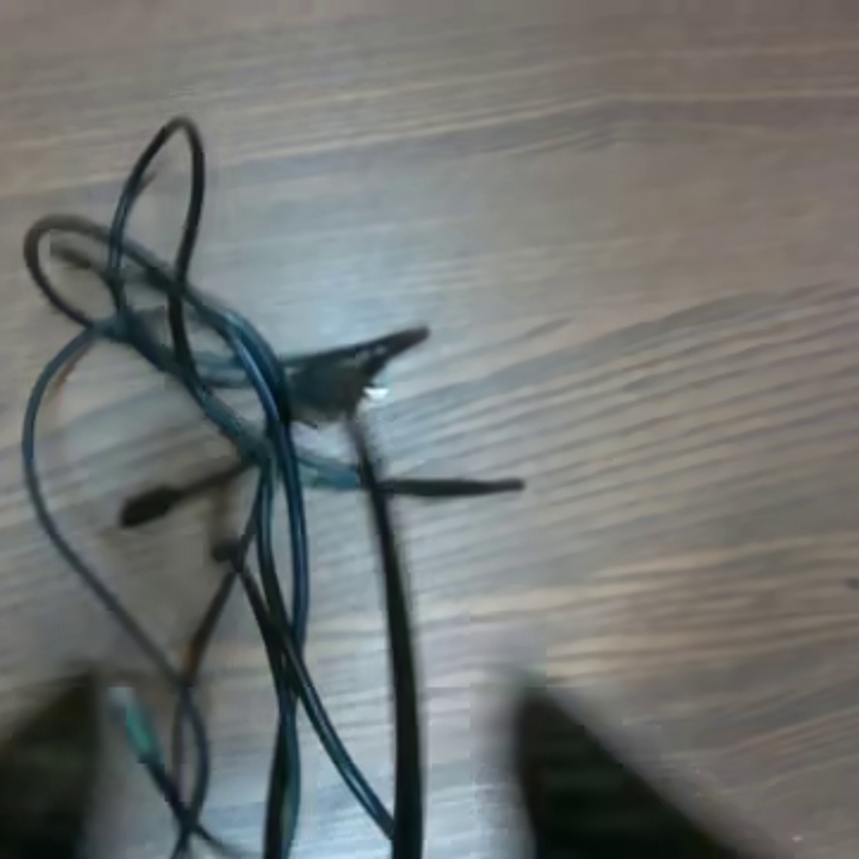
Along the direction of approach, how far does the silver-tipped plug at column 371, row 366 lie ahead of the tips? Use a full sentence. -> Looking down the gripper's axis, the fingertips are behind the silver-tipped plug at column 371, row 366 by 0.264 m.
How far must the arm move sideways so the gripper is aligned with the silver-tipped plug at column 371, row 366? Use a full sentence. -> Taken left-right from the claw, the silver-tipped plug at column 371, row 366 is located 0.024 m to the right.
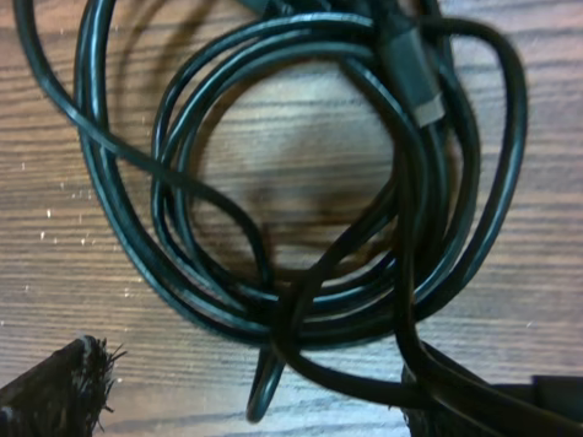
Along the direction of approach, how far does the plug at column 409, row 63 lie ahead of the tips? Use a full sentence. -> Looking down the gripper's axis, the fingertips are behind the plug at column 409, row 63 by 0.050 m.
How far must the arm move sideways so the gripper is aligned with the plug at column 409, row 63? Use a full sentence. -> Taken left-right from the claw, the plug at column 409, row 63 is located 0.043 m to the right.
